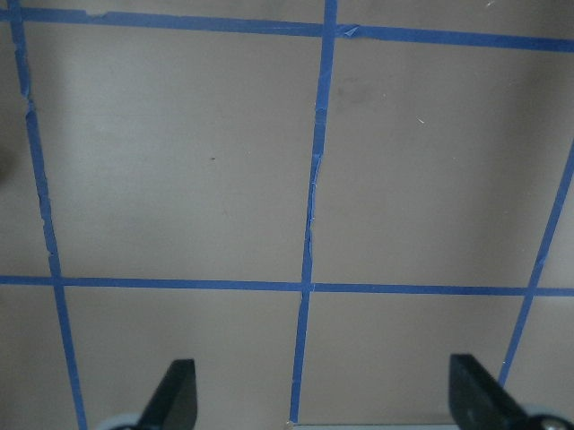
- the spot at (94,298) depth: 16.3 inches.
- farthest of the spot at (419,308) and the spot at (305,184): The spot at (419,308).
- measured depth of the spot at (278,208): 15.2 inches.
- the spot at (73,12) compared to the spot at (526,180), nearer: The spot at (73,12).
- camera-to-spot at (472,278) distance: 16.7 inches.
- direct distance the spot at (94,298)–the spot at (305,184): 9.4 inches.
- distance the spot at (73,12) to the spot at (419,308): 16.2 inches.
